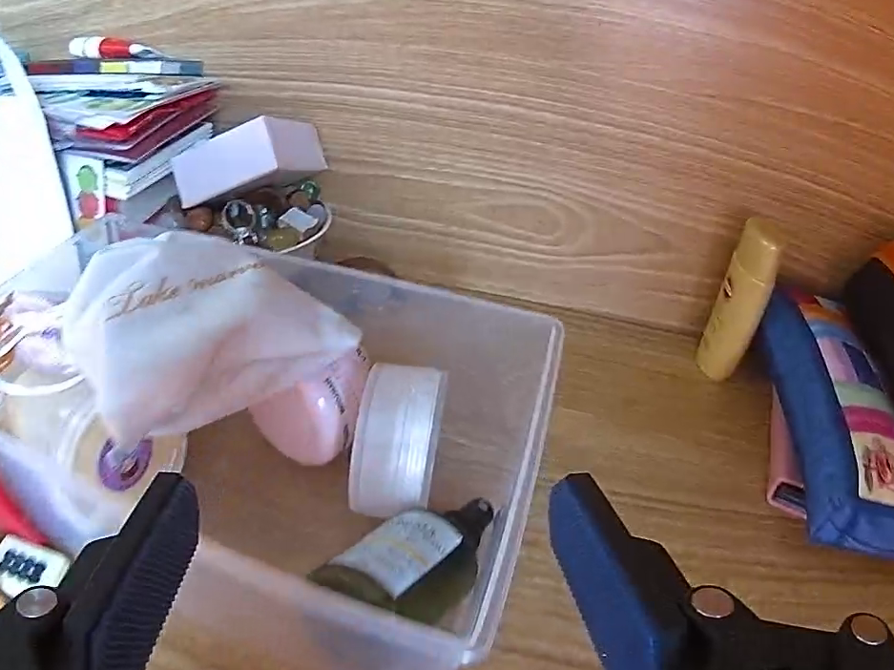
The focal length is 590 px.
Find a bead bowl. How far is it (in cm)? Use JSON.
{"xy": [265, 220], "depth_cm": 34.9}
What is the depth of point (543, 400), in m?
0.211
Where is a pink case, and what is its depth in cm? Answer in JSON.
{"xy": [308, 411], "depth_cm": 23.5}
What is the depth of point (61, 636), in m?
0.065
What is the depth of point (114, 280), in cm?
19.1
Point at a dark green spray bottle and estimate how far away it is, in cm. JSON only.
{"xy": [408, 554], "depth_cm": 18.4}
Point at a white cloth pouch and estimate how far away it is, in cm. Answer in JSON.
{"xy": [198, 330], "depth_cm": 19.1}
